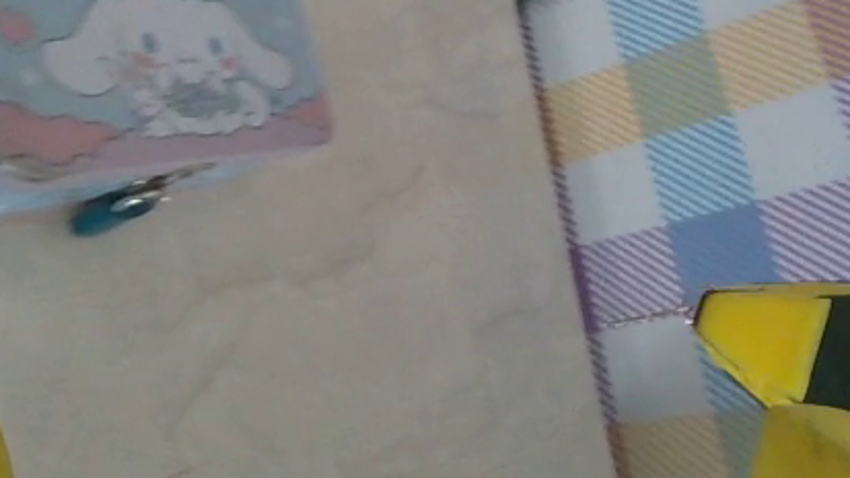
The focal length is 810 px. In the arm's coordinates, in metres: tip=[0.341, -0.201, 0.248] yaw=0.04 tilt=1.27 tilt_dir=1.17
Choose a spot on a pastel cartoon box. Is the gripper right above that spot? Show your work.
Pastel cartoon box: at (71, 13)
Going straight down, the gripper lands: below the image
Error right in the image ≈ 0.025 m
Error up in the image ≈ 0.166 m
Image right, in the arm's axes = (cos(yaw), sin(yaw)) = (cos(0.04), sin(0.04)) = (0.999, 0.040)
Image up, in the arm's axes = (-sin(yaw), cos(yaw)) = (-0.040, 0.999)
Move = error right × image right + error up × image up = 0.025 × (0.999, 0.040) + 0.166 × (-0.040, 0.999) = (0.018, 0.167) m
Target = tip + move = (0.341, -0.201) + (0.018, 0.167) = (0.359, -0.034) m
Length of the move = √(0.018² + 0.167²) = 0.168 m
Lined up (within 0.02 m)? 0.168 ≥ 0.02, so no
